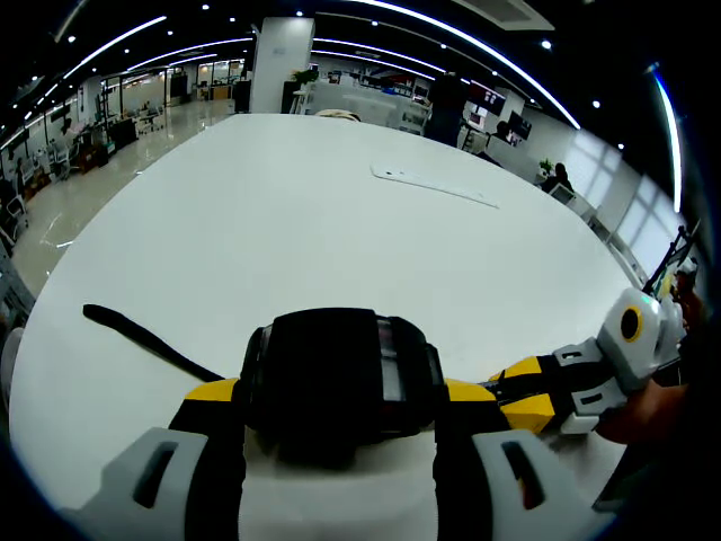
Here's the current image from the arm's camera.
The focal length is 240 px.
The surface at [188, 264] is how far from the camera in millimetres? Around 179 millimetres
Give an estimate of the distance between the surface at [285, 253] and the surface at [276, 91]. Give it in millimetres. Around 5116 millimetres
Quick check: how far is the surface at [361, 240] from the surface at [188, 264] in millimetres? Around 174 millimetres
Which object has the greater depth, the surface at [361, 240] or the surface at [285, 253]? The surface at [361, 240]
